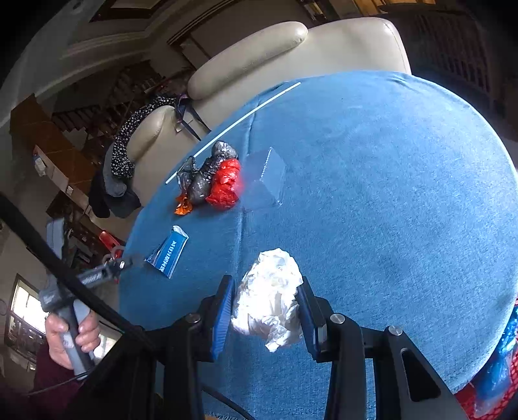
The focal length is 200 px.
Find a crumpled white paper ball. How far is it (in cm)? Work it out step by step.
Pixel: (270, 300)
Edges: (234, 299), (295, 300)
Apparent span = √((295 − 234)² + (300 − 299)²) = 61 px
Real span ≈ 3.1 cm
Depth = focal length × real span / apparent span = 200 × 3.1 / 61 = 10.2 cm
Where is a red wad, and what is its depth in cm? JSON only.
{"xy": [224, 184], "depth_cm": 27.8}
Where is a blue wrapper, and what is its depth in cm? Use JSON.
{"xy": [168, 253], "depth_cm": 29.5}
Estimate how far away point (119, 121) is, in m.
2.333
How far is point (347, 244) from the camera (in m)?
0.166
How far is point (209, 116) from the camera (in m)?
0.734
